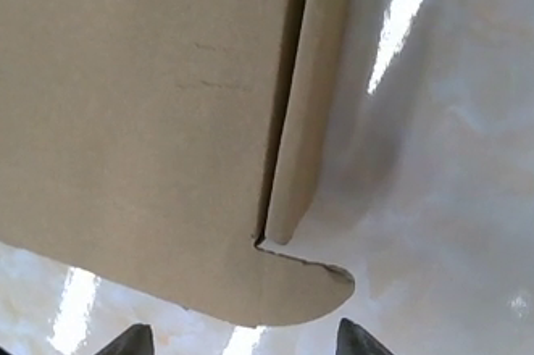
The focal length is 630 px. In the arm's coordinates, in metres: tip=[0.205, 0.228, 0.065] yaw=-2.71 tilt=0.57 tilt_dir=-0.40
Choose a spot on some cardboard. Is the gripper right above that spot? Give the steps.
Cardboard: pixel (47, 52)
Going straight down, the gripper lands at: (282, 290)
Offset right in the picture ~ -0.066 m
Offset up in the picture ~ 0.058 m
Picture right, in the arm's axes = (cos(yaw), sin(yaw)) = (cos(-2.71), sin(-2.71)) = (-0.908, -0.418)
Picture up, in the arm's axes = (-sin(yaw), cos(yaw)) = (0.418, -0.908)
Move = offset right * picture right + offset up * picture up = -0.066 * (-0.908, -0.418) + 0.058 * (0.418, -0.908) = (0.084, -0.025) m
Target = tip + move = (0.205, 0.228) + (0.084, -0.025) = (0.289, 0.203) m
Length of the move = sqrt(0.084**2 + (-0.025)**2) = 0.088 m
Lined up (within 0.02 m)? 0.088 >= 0.02, so no
